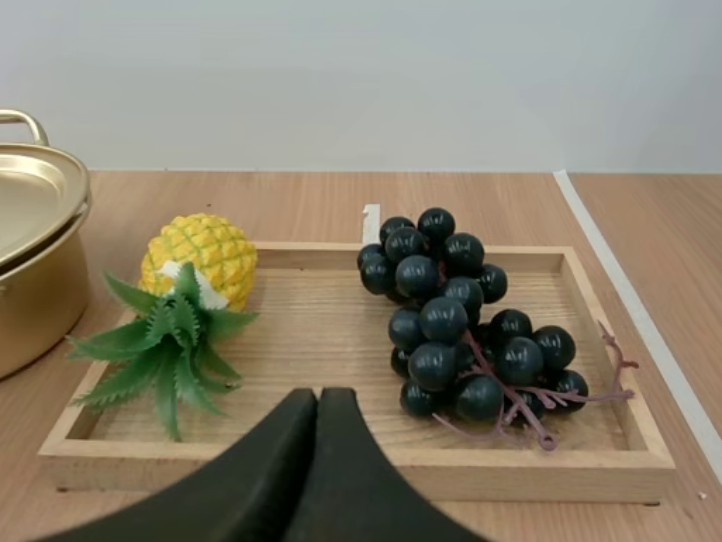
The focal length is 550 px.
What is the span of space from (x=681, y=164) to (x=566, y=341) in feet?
1.05

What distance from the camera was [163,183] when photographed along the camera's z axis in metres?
0.47

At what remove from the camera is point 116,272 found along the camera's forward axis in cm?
37.3

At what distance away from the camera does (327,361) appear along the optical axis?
0.951 feet

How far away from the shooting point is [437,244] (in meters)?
0.29

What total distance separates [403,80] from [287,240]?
0.533 ft

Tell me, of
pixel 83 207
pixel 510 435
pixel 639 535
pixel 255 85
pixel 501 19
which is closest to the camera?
pixel 639 535

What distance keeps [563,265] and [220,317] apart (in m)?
0.21

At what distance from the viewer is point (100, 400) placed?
248 millimetres

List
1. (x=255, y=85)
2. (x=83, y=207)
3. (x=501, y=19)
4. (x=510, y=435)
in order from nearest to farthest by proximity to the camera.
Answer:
(x=510, y=435) → (x=83, y=207) → (x=501, y=19) → (x=255, y=85)

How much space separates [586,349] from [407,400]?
112 millimetres

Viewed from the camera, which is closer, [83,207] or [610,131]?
[83,207]

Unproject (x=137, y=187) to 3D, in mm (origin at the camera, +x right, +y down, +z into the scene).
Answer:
(-190, -71, 471)

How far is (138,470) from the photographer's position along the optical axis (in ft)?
0.77

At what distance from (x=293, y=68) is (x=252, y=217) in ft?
0.41

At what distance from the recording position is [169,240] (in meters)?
0.29

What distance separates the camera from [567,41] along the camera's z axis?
0.41 metres

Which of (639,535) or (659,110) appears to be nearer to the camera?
(639,535)

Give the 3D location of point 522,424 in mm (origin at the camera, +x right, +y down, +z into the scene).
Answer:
(74, 70, 247)

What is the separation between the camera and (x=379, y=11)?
16.06 inches

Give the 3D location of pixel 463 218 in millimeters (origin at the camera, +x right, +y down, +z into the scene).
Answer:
(80, -40, 419)

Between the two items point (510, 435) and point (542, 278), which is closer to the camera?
point (510, 435)

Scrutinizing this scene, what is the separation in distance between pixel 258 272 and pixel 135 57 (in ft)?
0.72
